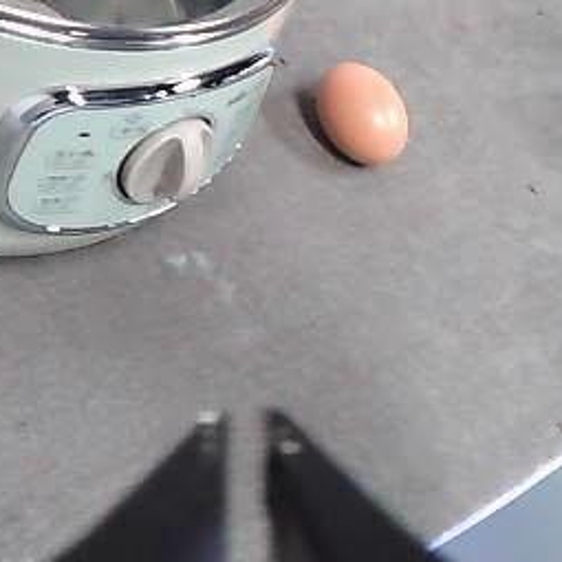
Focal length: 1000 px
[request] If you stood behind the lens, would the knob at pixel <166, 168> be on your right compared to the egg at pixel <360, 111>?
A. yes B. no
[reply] B.
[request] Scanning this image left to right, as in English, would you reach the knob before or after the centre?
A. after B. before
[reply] B.
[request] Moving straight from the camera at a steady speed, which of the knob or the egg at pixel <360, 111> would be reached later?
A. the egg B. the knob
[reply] A.
